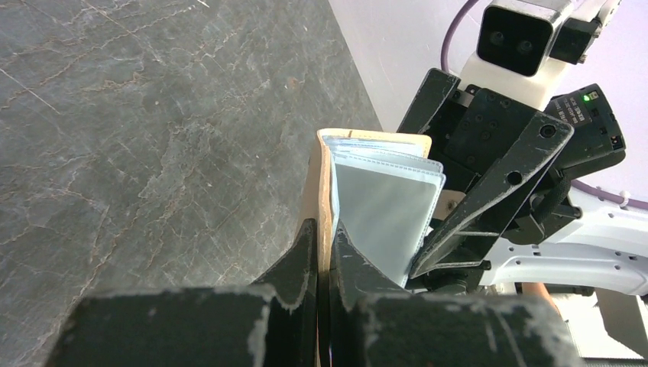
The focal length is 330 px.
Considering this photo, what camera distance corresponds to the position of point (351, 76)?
2.008ft

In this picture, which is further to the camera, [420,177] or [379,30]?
[379,30]

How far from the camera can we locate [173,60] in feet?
0.907

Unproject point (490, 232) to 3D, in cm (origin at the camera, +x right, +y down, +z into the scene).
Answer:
(10.1, 3.0, 20.5)

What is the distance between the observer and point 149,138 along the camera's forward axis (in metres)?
0.242

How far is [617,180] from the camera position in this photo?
625 millimetres

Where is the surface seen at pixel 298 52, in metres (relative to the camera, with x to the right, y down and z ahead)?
(-0.043, -0.185, 0.462)

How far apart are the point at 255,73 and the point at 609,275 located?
1.574 ft

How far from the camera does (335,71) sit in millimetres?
559

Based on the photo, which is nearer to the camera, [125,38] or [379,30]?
[125,38]

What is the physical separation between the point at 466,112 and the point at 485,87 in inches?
0.92

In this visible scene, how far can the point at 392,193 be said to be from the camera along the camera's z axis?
152 millimetres

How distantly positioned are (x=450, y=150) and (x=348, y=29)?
51.0 cm

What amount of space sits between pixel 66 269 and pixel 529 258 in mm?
464

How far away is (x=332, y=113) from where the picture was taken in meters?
0.509

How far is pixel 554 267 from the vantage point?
1.332 feet

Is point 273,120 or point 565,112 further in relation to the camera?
point 273,120
